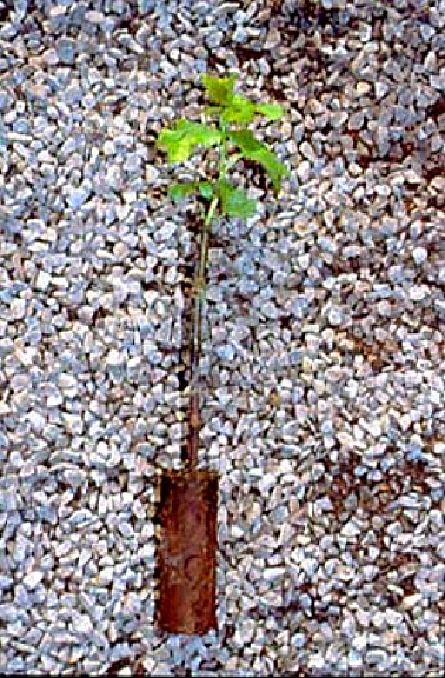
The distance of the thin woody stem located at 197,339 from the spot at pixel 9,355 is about 0.19 meters.
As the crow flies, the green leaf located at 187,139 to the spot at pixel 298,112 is 0.14 meters.
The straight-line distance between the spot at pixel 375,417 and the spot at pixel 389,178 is 0.24 meters.
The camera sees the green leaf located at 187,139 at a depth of 1.45 meters.
